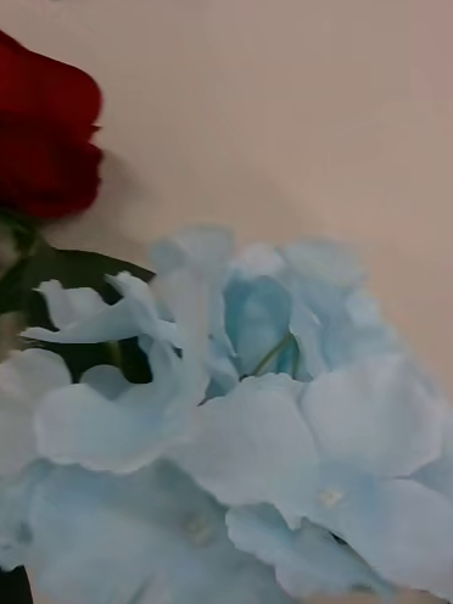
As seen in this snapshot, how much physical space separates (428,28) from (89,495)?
26.7 centimetres

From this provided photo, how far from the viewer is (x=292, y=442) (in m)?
0.09

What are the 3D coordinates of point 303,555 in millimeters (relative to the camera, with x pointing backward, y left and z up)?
(-80, -13, -44)

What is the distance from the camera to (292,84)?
24.1 centimetres

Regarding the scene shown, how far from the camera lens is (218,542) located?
0.09 meters

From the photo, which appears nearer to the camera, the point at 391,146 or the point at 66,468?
the point at 66,468

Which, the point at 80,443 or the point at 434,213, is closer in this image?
the point at 80,443

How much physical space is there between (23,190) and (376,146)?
160 mm

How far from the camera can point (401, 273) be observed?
0.718 ft

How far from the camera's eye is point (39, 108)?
179 mm

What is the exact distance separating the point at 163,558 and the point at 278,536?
0.072ft

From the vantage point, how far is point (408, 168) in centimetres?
23.0

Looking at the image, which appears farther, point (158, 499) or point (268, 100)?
point (268, 100)

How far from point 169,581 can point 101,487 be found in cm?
2.2

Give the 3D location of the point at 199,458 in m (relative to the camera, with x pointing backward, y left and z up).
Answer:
(-0.087, 0.005, -0.029)

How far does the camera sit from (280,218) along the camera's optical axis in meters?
0.23

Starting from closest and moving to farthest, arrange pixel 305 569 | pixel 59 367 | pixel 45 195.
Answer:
pixel 305 569 → pixel 59 367 → pixel 45 195

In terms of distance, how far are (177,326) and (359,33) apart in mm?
213

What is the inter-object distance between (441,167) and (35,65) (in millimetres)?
180

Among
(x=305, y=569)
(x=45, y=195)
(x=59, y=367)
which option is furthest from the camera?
(x=45, y=195)

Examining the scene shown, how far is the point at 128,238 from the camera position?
22.4 centimetres

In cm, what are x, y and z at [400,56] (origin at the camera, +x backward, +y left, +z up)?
(-24.4, -8.6, 12.1)

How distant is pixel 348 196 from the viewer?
0.747ft
